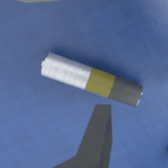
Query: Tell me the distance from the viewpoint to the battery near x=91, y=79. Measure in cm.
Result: 13.7 centimetres
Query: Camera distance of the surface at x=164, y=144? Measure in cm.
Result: 16.0 centimetres
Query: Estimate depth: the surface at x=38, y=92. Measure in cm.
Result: 15.6 centimetres
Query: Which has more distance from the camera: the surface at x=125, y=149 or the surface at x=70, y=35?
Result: the surface at x=125, y=149
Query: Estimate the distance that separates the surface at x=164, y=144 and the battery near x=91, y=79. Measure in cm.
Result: 5.5 centimetres
